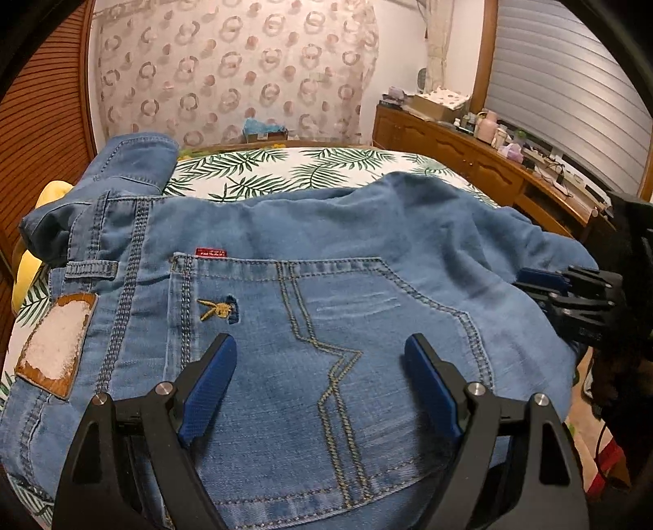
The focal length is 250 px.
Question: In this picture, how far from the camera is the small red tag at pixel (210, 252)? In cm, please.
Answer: 14.8 cm

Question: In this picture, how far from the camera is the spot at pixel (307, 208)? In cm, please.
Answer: 18.2 cm

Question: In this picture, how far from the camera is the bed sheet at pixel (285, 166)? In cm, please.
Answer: 33.2 cm

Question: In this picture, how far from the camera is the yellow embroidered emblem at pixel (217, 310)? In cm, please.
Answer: 12.4 cm

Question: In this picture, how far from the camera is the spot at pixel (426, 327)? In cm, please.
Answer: 12.7 cm

